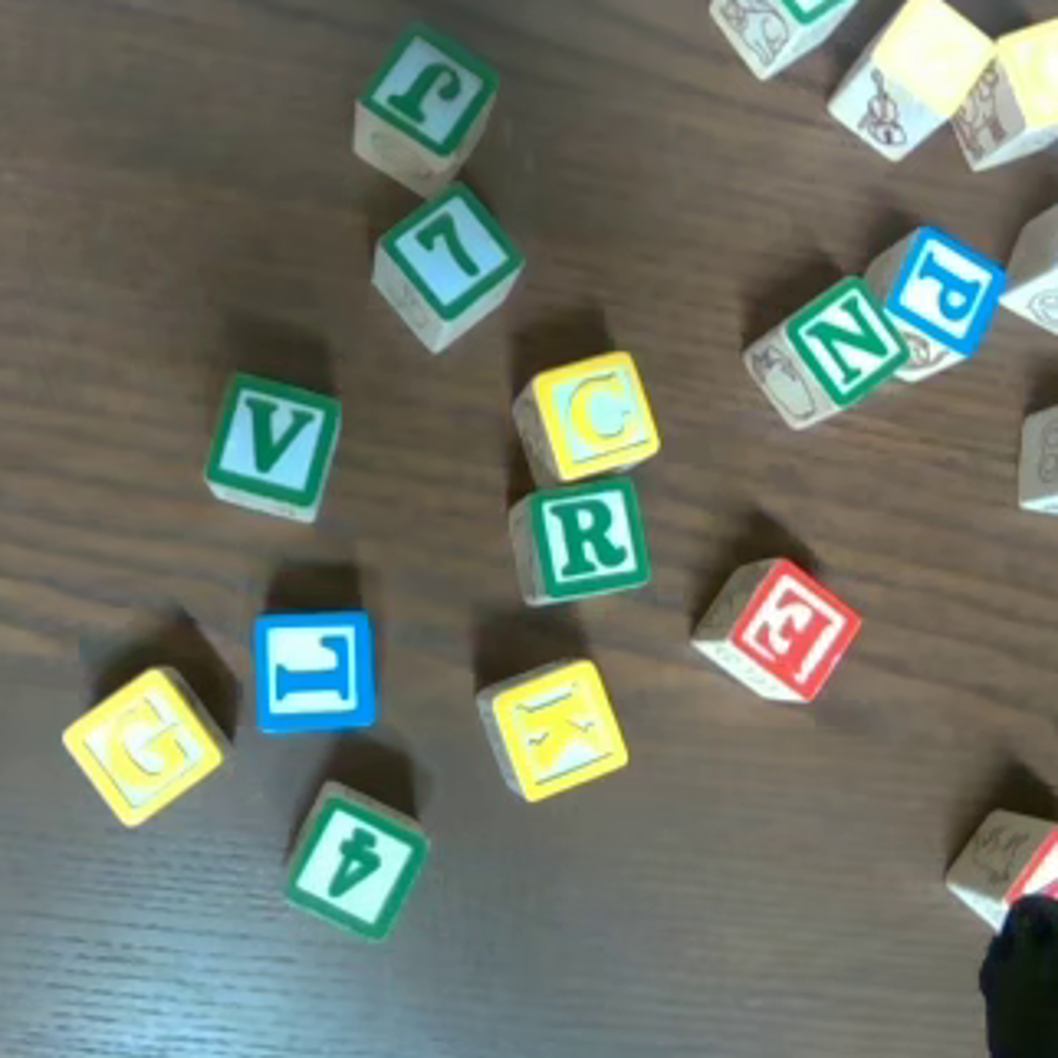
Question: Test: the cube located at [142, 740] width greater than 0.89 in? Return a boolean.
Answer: true

